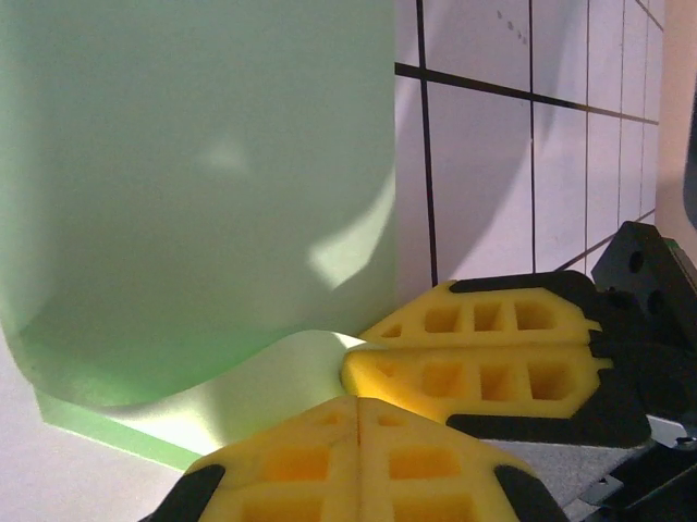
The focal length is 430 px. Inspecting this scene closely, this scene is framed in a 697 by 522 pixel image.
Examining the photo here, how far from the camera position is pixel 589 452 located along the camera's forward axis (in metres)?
0.086

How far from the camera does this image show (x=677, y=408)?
0.290 ft

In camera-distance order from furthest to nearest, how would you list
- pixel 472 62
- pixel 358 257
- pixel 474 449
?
pixel 472 62
pixel 358 257
pixel 474 449

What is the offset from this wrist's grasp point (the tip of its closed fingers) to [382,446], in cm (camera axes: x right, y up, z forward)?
(0.5, 0.4, -2.4)

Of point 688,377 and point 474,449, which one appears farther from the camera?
point 688,377

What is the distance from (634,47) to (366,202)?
1.294 ft

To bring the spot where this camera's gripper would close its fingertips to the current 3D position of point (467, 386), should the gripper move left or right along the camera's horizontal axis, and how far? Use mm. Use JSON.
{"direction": "right", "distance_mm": 27}

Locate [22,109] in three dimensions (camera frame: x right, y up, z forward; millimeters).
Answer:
(-52, 25, 69)

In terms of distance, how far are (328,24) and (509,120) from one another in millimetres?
118

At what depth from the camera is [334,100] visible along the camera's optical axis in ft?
0.391

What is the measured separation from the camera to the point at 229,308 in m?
0.099

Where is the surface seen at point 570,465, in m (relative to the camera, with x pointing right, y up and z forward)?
(0.047, -0.043, 0.090)

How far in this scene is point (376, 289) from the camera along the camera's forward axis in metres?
0.138

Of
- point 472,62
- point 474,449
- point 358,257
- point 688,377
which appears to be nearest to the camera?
point 474,449

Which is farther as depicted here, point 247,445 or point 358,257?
point 358,257

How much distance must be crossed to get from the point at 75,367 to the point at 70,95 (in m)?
0.048

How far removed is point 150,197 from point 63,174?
1.5 centimetres

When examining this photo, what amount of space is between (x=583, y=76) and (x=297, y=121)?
253 millimetres

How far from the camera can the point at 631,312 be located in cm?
11.4

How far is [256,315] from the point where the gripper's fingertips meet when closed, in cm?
3.4

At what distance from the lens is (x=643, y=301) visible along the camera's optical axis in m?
0.118

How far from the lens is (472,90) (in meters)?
0.174

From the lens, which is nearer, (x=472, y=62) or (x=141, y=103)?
(x=141, y=103)

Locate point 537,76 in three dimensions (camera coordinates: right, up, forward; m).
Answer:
(0.100, 0.098, 0.223)

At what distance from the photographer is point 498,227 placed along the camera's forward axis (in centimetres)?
20.0

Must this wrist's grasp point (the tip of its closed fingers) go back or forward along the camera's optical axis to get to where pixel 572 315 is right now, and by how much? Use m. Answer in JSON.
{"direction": "forward", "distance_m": 0.018}

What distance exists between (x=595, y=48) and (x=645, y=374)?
0.283 m
